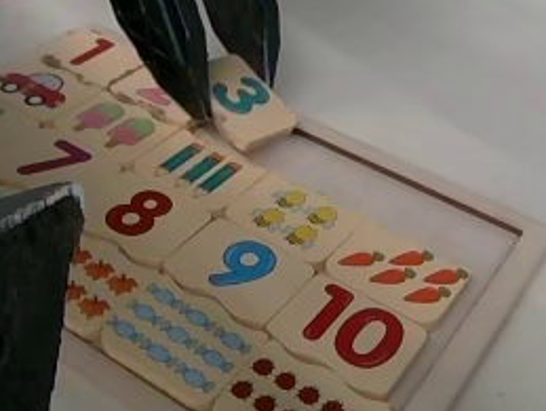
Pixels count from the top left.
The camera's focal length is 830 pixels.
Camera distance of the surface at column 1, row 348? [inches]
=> roughly 3.1 in
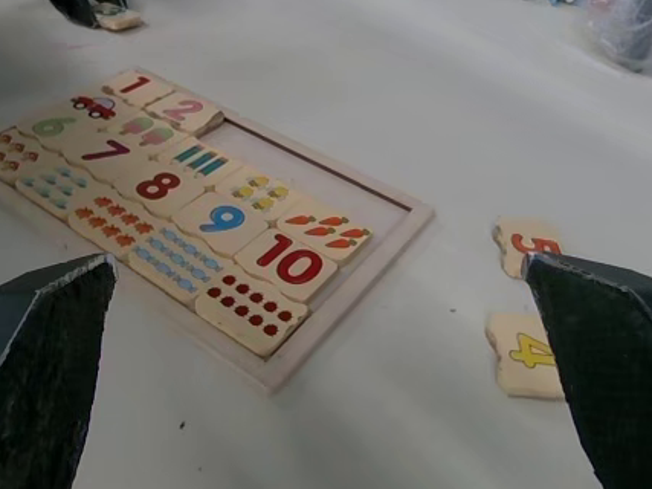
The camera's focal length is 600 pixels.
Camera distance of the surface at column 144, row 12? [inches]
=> roughly 16.0 in
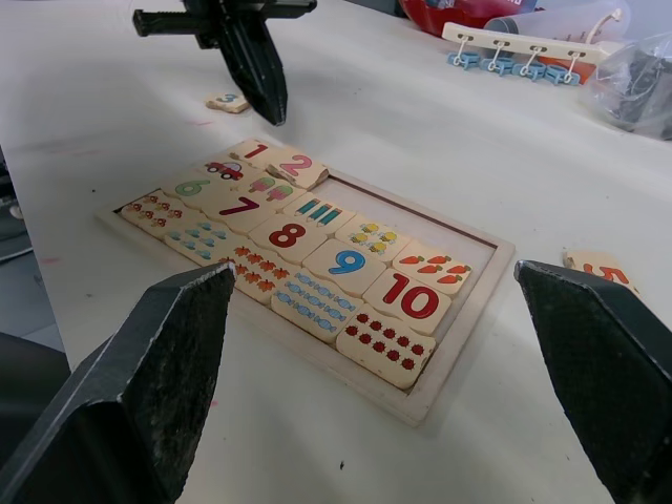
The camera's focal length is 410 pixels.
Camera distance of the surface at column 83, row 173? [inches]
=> roughly 10.2 in
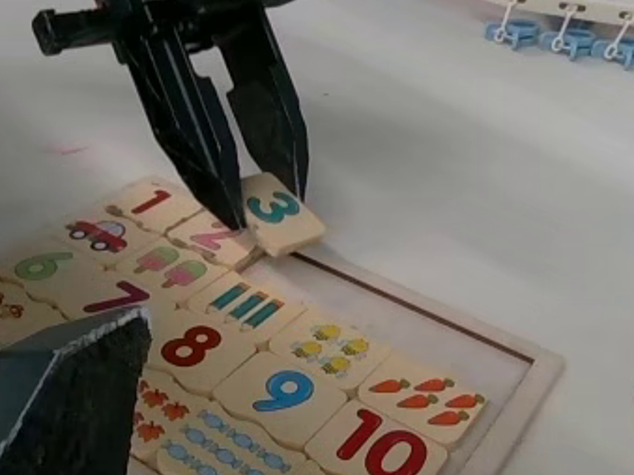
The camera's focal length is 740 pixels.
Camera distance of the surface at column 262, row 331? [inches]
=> roughly 9.8 in
